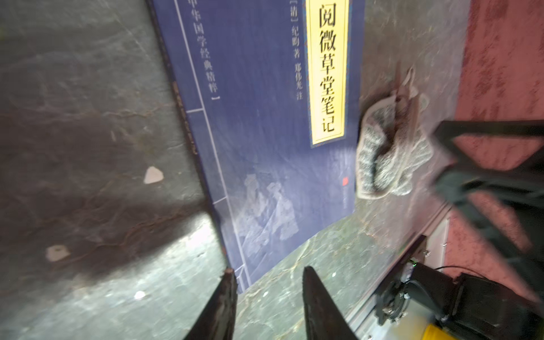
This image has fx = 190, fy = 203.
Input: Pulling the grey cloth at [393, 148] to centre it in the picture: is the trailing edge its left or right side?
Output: Right
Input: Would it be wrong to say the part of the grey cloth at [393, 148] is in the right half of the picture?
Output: No
